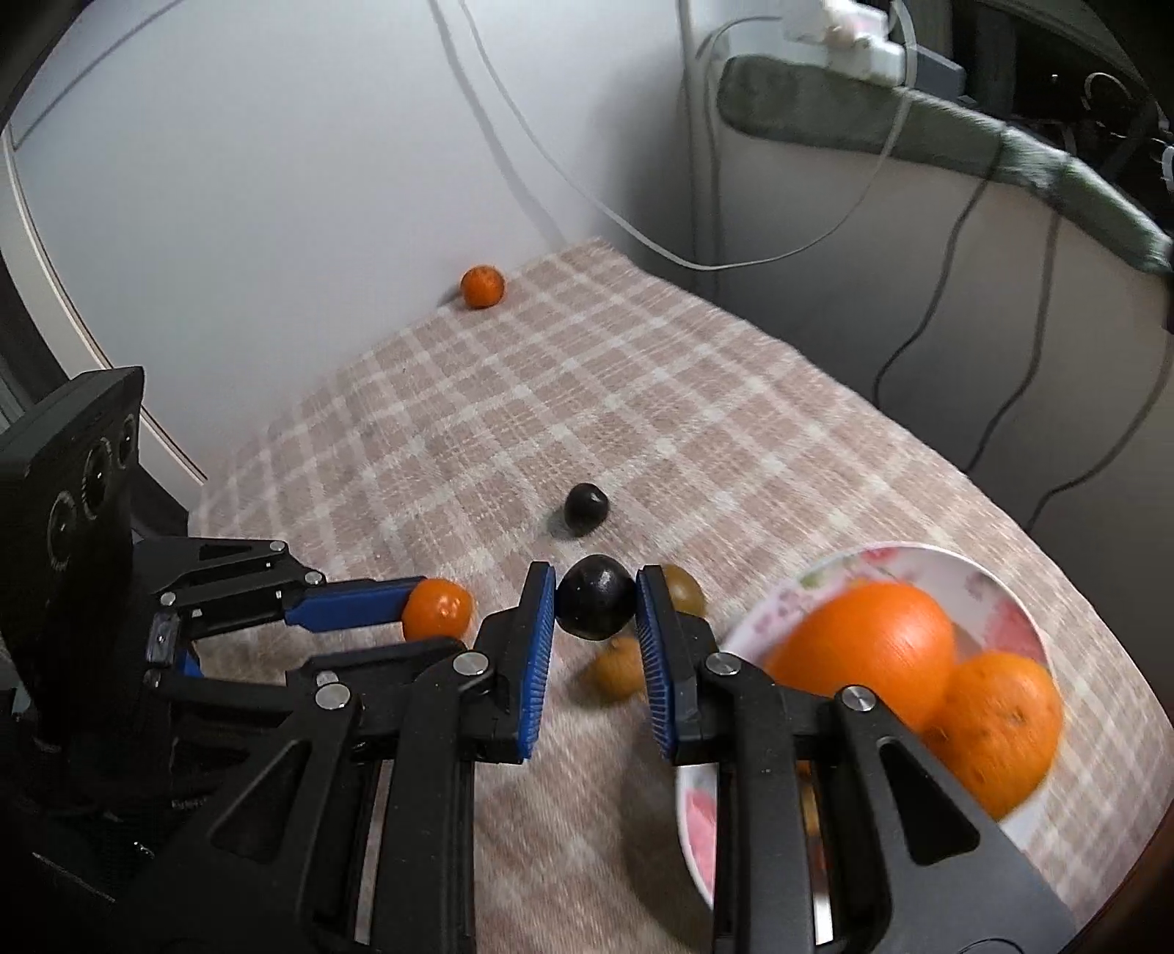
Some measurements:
The gripper's maximum opening is 10 mm. Is the dark round fruit near 596,591 too wide to go between the fingers? Return JSON.
=> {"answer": true}
Looking through the camera, how would the smaller orange near 438,607 have to move, left/right, up/down and forward/back, to end up at the dark round fruit near 596,591? In mm, please. Roughly is fine. Positive means right and down and forward. Return JSON.
=> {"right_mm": 52, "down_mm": -14, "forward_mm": -21}
